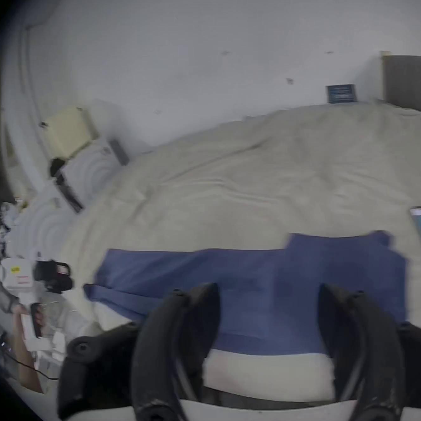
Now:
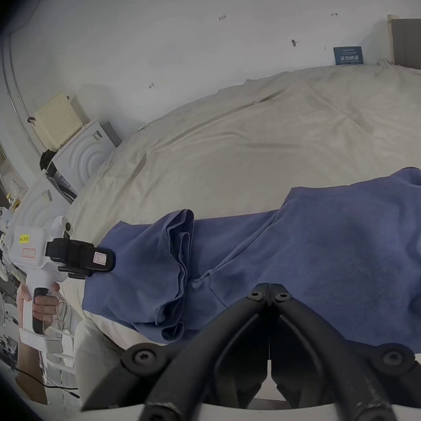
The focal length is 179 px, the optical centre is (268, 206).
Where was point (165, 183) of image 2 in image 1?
[165, 219]
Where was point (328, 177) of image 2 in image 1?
[288, 232]
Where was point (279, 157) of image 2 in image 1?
[254, 210]
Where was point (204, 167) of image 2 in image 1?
[197, 210]
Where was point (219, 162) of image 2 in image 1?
[209, 208]
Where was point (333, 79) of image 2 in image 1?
[320, 124]
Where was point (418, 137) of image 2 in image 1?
[378, 193]
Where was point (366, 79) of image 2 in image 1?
[349, 125]
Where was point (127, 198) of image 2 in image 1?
[133, 225]
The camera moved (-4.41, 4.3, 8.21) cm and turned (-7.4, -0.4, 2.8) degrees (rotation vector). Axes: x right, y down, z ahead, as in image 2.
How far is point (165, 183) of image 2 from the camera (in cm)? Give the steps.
In image 1: (165, 219)
Lens distortion: too large to triangulate
Depth by eye ~ 34.6 cm
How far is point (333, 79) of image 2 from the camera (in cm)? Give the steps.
In image 1: (320, 124)
Lens distortion: too large to triangulate
Depth by eye ~ 49.6 cm
